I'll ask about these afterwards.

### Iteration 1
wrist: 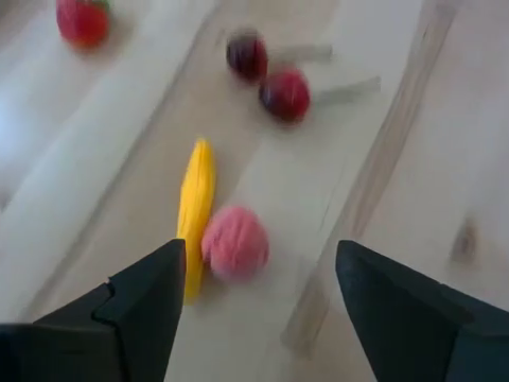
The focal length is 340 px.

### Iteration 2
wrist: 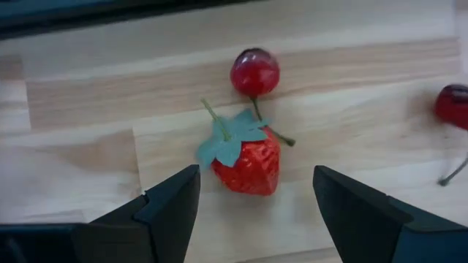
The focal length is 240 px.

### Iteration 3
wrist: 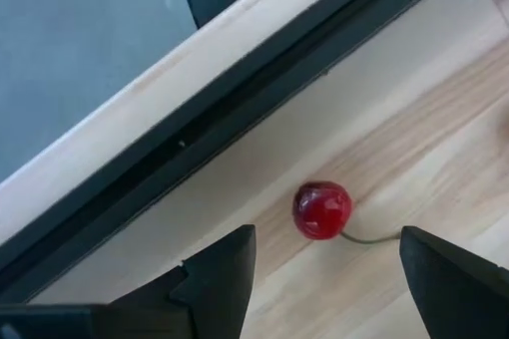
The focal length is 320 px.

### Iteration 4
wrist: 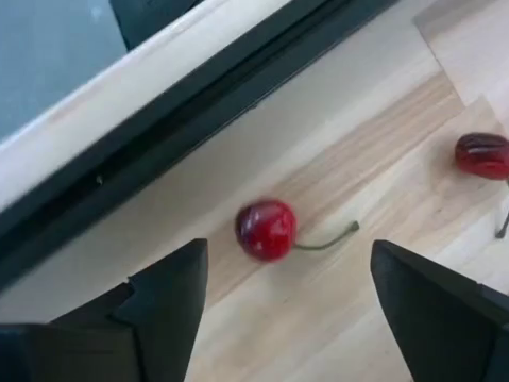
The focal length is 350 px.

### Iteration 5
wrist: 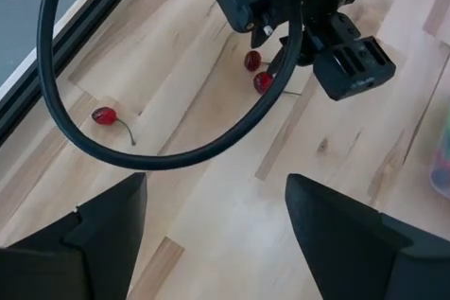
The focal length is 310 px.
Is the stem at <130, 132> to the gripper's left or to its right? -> Pretty sure it's left.
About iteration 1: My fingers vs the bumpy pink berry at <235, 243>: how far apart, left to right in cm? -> Roughly 0.8 centimetres left.
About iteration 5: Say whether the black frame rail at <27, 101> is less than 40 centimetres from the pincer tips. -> yep
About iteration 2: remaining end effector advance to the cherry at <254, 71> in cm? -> The cherry at <254, 71> is 1.5 centimetres ahead.
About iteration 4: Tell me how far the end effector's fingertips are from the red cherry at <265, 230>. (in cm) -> My estimate: 1.9 centimetres.
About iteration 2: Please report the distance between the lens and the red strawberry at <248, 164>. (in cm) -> Around 9.8 centimetres.
